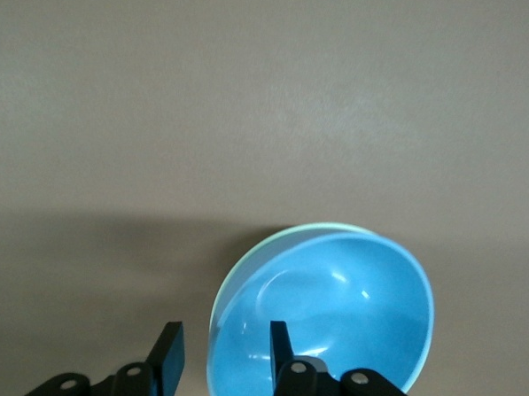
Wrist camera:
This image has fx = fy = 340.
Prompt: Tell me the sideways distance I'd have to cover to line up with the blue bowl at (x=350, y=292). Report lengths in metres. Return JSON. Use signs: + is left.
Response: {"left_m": -0.081}

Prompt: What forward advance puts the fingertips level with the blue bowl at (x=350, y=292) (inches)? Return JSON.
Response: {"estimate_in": 2.9}

